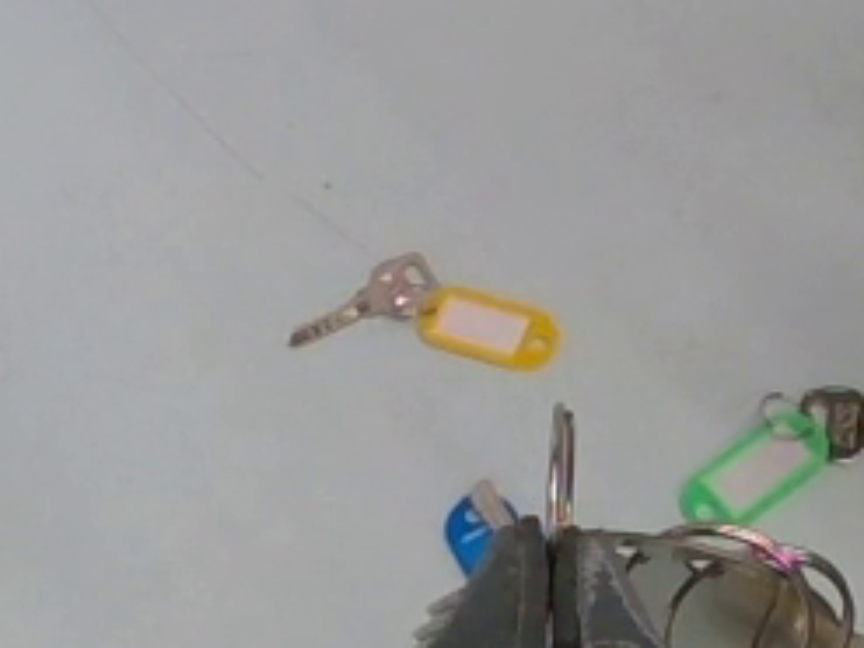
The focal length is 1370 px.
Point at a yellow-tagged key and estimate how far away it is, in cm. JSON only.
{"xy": [470, 324], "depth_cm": 44.5}
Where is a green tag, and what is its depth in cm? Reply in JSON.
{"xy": [757, 471], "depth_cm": 40.3}
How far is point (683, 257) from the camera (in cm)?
45.1
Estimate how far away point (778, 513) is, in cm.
39.6
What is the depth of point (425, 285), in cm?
45.9
